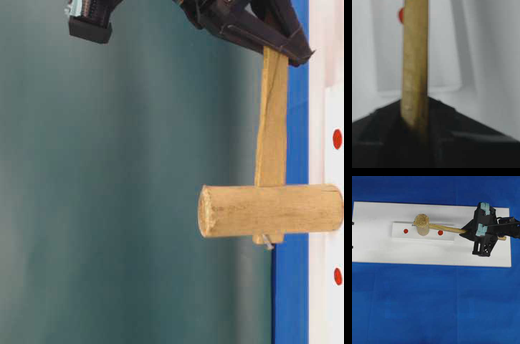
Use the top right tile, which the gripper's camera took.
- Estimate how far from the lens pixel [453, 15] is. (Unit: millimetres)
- approx. 257 mm
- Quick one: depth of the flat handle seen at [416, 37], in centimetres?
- approx. 13.0 cm
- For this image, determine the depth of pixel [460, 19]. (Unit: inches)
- approx. 10.2 in
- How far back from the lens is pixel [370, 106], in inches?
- approx. 9.4 in
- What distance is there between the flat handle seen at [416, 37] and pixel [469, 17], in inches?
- approx. 5.5 in
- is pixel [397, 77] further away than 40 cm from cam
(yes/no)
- no
